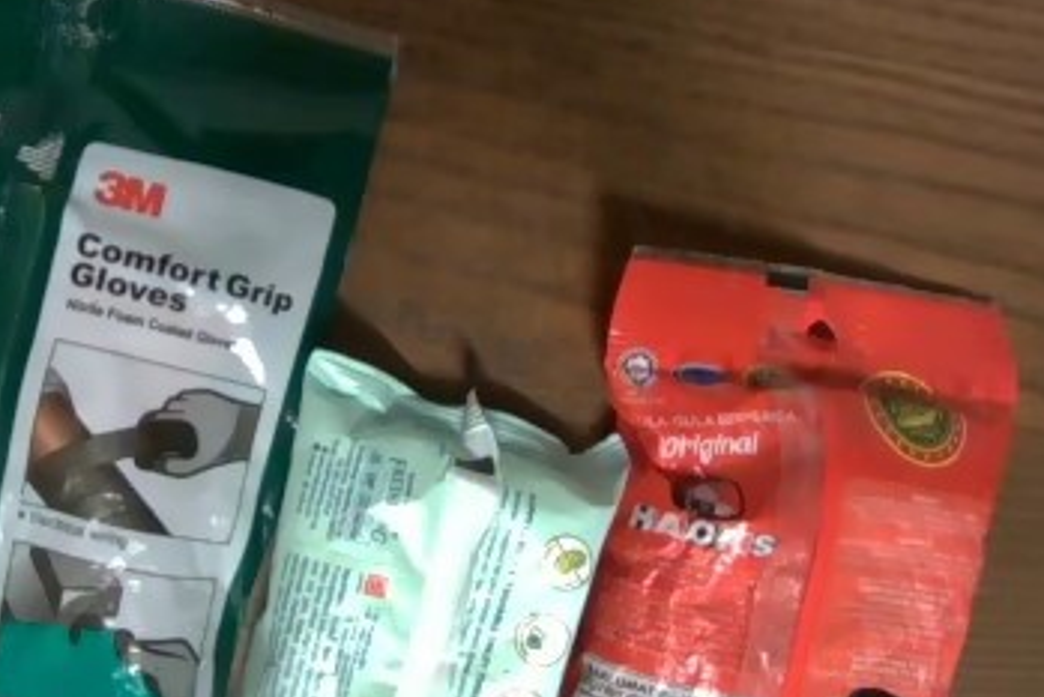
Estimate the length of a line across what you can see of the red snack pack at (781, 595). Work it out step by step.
Actual size: about 8.9 cm
Opposite edges: (603, 562), (968, 630)
Apparent size = sqrt((968 - 603)^2 + (630 - 562)^2) = 371 px
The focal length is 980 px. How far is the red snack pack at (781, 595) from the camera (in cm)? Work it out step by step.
Depth = focal length * actual size / apparent size = 980 * 8.9 / 371 = 23.5 cm
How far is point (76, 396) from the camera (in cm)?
22.2
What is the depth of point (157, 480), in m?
0.225
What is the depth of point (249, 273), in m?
0.231
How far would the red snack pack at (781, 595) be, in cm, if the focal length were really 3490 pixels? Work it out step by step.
Depth = focal length * actual size / apparent size = 3490 * 8.9 / 371 = 83.7 cm
